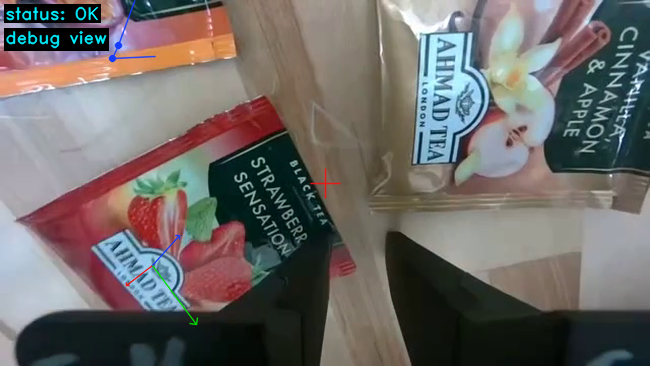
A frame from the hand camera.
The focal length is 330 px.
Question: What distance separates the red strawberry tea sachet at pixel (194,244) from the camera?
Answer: 9.8 centimeters

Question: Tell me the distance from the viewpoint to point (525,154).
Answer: 9.1 centimeters

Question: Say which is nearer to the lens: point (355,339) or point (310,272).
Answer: Point (310,272)

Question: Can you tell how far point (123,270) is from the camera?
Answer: 9.9 centimeters

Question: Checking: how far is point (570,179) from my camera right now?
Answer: 9.4 centimeters

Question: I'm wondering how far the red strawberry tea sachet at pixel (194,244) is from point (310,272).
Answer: 4.3 centimeters

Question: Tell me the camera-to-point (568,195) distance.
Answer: 9.7 centimeters

